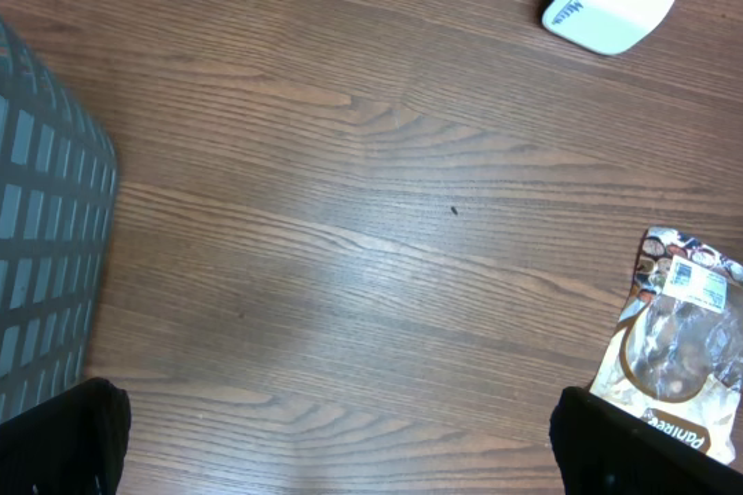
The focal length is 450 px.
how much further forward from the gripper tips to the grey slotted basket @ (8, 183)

about 13 cm

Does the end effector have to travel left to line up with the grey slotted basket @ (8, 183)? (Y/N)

Y

